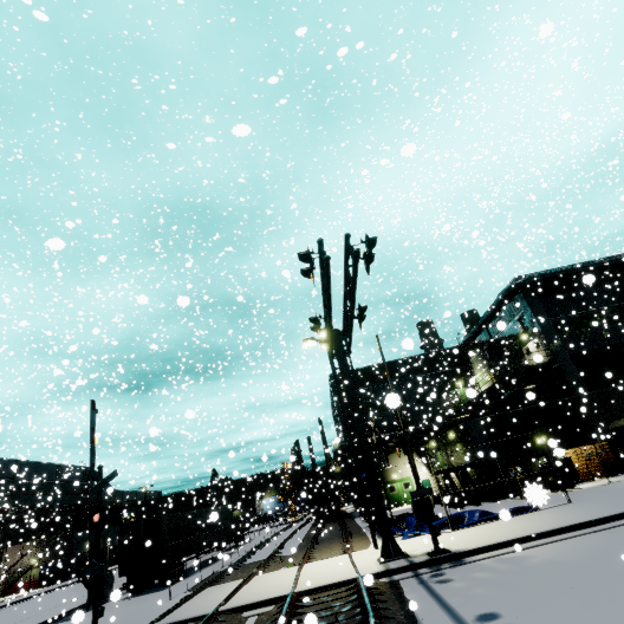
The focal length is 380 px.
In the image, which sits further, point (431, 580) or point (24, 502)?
point (24, 502)

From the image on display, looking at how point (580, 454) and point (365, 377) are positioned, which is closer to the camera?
point (580, 454)

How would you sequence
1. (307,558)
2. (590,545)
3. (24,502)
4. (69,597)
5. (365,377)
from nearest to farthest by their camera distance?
(590,545)
(307,558)
(69,597)
(365,377)
(24,502)

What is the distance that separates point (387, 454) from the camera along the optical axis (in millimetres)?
13923

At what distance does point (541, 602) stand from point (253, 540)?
43987 mm

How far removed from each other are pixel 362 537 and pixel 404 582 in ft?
37.5

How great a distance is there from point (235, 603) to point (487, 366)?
113 ft

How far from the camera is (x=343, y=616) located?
8.99 meters

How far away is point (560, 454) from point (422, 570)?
7073 millimetres

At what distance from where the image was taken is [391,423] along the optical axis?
138 feet

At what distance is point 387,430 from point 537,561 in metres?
32.6

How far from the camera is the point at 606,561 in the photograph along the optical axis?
871cm

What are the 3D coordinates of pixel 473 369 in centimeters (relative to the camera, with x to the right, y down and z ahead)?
(1865, 668, 4343)

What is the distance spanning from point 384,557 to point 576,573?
252 inches

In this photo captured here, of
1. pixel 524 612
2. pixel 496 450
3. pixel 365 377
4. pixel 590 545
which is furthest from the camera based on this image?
pixel 365 377

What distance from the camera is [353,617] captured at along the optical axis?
8681 mm

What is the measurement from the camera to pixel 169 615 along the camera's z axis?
1270 centimetres

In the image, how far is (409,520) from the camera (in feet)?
65.1

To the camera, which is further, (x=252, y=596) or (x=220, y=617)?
(x=252, y=596)

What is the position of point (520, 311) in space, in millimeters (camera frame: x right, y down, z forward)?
(17437, 10, 31398)

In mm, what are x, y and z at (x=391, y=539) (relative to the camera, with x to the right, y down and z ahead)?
(2844, 8081, 13379)

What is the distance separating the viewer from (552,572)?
8.88 metres

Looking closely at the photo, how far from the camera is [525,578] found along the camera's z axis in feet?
29.2
